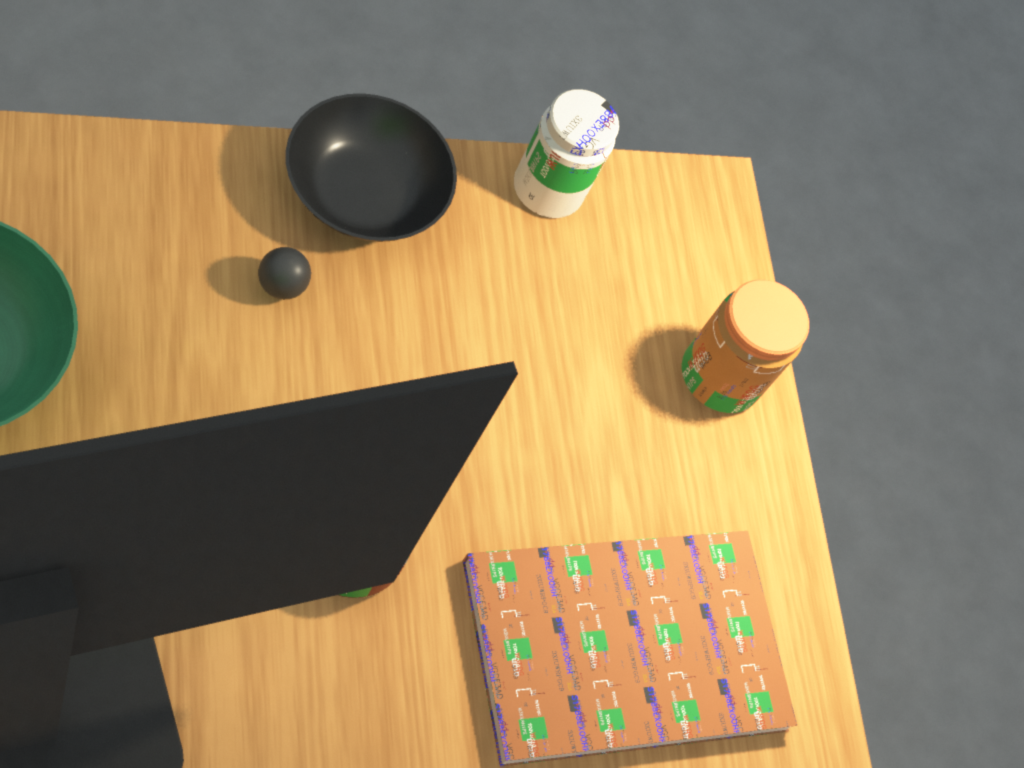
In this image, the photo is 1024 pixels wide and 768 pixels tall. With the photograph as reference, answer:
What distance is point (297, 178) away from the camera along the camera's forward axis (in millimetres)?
1477

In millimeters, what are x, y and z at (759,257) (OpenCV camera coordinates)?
(223, -114, 1601)

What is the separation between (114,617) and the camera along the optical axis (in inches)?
44.22

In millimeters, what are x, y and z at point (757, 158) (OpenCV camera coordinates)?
(363, -334, 2629)

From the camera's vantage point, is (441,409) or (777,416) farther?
(777,416)

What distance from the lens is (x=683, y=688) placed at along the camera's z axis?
137.1 cm

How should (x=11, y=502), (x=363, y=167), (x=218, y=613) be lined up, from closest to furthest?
(x=11, y=502) → (x=218, y=613) → (x=363, y=167)

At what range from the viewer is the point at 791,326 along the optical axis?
143.7 cm

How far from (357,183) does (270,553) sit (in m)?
0.493

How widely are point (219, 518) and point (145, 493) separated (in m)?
0.078

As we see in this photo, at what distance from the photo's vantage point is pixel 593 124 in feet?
4.838

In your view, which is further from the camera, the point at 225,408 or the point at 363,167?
the point at 363,167

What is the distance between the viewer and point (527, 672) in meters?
1.342

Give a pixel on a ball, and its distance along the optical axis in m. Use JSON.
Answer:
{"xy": [284, 273], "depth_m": 1.415}

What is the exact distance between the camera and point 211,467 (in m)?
0.951

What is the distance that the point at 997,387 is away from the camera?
2.556 meters

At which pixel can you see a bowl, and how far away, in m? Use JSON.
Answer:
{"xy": [371, 167], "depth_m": 1.527}

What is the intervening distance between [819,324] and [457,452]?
1547 mm

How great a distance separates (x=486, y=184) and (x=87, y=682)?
1.844 ft
